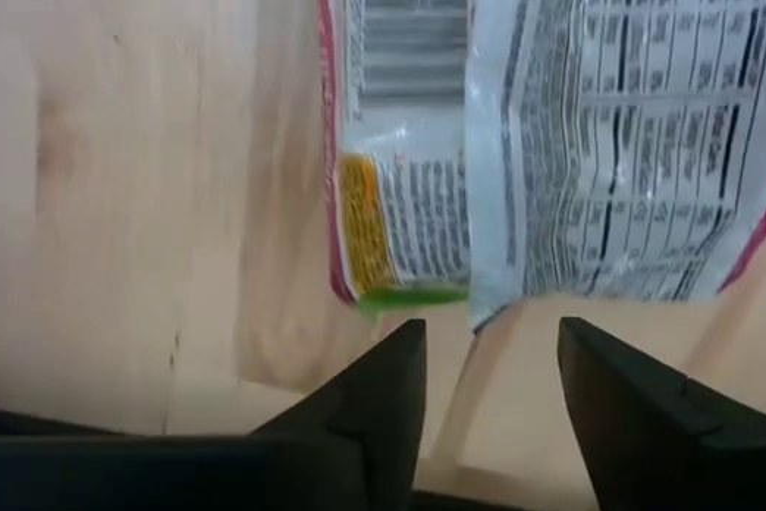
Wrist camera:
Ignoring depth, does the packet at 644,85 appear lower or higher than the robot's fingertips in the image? In the image, the packet at 644,85 appears higher than the robot's fingertips.
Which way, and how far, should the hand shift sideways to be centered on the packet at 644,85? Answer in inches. 1 inch to the right.
